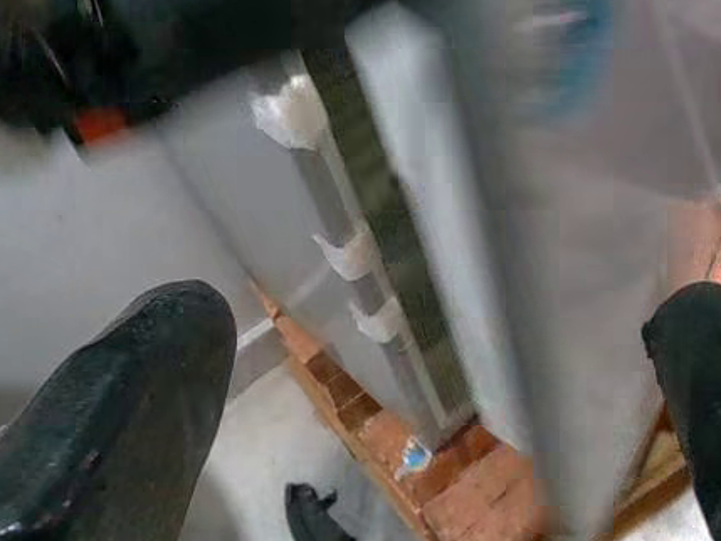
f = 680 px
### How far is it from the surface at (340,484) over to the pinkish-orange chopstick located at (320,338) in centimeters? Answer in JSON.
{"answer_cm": null}

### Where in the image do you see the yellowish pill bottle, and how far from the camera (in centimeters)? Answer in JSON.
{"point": null, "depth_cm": null}

